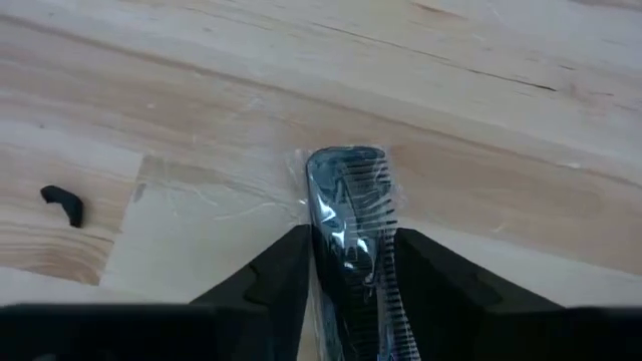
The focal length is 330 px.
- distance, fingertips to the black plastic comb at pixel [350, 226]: 0.5 in
